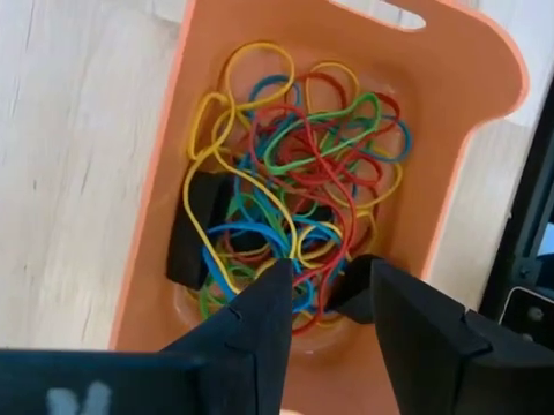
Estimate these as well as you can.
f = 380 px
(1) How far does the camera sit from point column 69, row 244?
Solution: Around 20.7 cm.
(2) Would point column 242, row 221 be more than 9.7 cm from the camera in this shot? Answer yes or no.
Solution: Yes.
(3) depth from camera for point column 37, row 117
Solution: Maybe 19.7 cm.
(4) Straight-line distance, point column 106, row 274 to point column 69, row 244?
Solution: My estimate is 2.6 cm.
